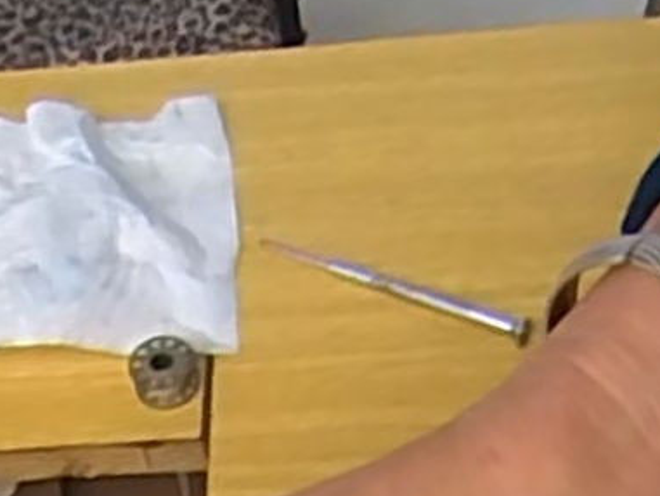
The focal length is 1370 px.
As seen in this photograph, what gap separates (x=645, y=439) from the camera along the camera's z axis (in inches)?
10.35

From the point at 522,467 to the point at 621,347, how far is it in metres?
0.037

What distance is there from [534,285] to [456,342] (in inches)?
1.37

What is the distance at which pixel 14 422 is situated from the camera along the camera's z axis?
43.1 centimetres

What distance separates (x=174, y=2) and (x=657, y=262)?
2.577 feet

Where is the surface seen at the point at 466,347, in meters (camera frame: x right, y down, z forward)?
(0.043, 0.031, 0.429)

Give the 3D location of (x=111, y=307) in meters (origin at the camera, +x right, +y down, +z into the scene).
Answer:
(-0.070, 0.019, 0.443)

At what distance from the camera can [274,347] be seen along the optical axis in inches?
17.32

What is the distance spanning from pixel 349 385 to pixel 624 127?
142mm

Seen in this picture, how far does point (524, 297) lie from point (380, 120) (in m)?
0.096

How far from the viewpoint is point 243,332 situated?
443 millimetres

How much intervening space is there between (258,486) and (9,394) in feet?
0.292

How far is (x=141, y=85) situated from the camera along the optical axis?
1.718 ft

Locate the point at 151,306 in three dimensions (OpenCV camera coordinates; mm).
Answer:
(-58, 19, 446)

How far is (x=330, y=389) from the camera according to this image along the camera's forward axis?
1.396 feet

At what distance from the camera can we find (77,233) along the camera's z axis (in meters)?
0.458

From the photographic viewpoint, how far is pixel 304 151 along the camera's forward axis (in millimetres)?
495

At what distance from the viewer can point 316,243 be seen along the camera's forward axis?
464 mm
